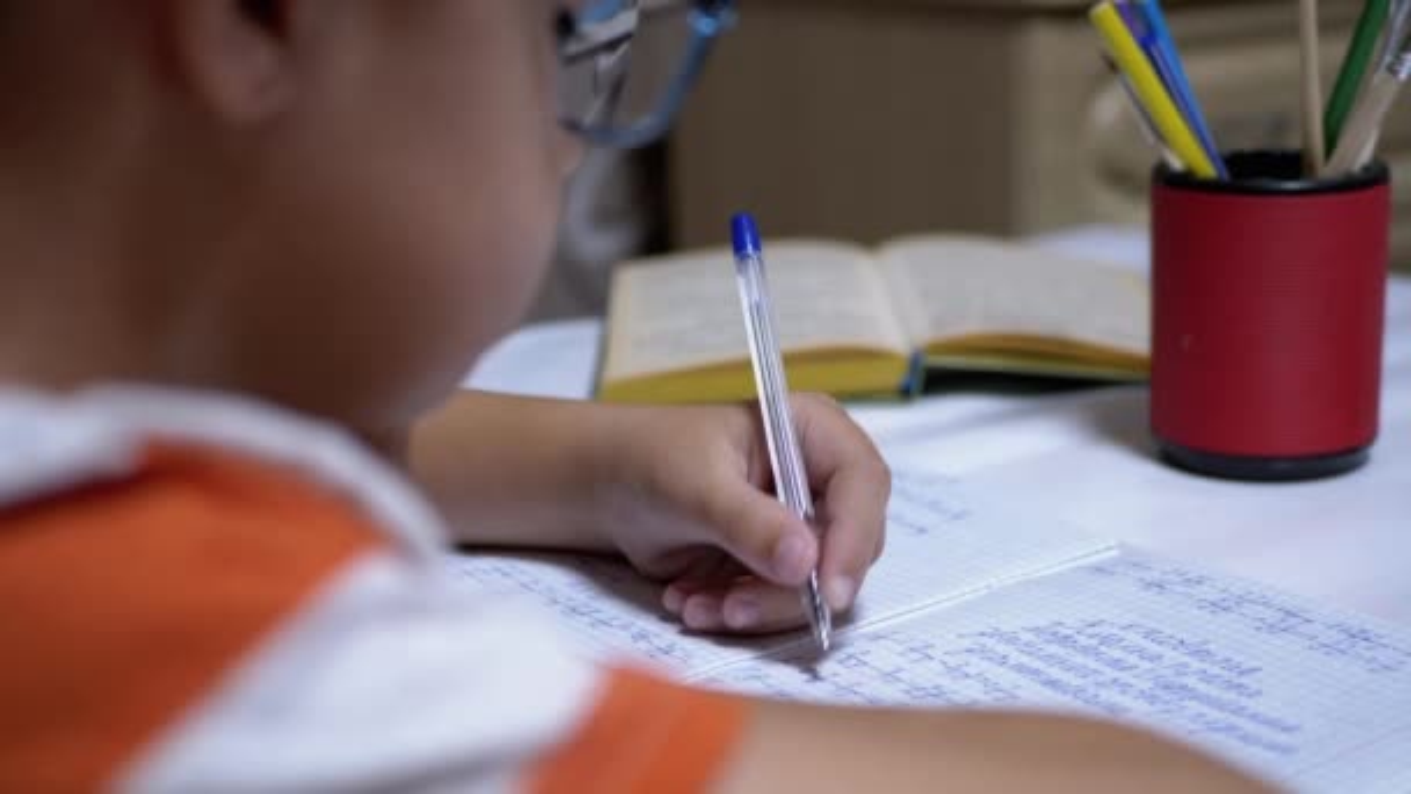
### How long is the red pen holder at (x=1268, y=316), measured along its longest visible side? Roughly is fine.
I'd put the red pen holder at (x=1268, y=316) at 11 cm.

### Does the red pen holder at (x=1268, y=316) measure less than 4 cm from side to side? (yes/no)
No.

### If you measured the open book at (x=873, y=319) with a tape, what would you get along its longest side? Roughly is fine.
21 cm, roughly.

### Which is closer to where the photo was taken from, the open book at (x=873, y=319) or the pen at (x=773, y=405)?
The closer one is the pen.

### I want to know how far the red pen holder at (x=1268, y=316) is from the open book at (x=873, y=319). Roughly is fine.
Best guess: 20 cm.

